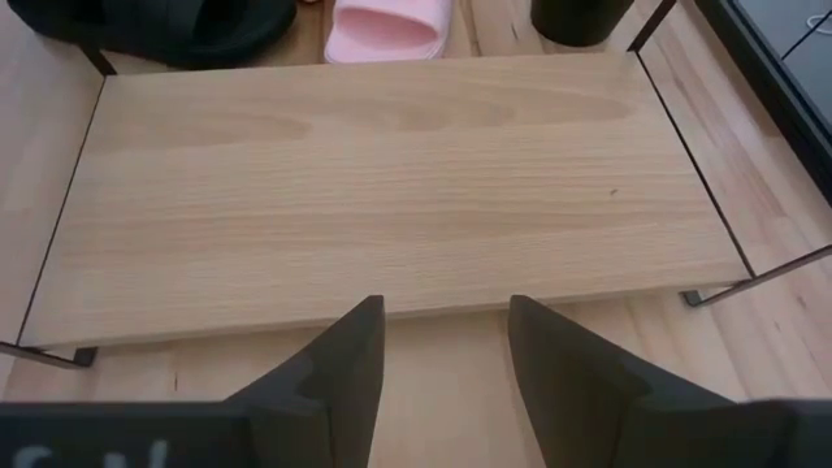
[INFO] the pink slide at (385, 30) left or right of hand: Left.
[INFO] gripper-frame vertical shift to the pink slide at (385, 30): Up by 95 mm.
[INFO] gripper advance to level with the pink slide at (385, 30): 302 mm.
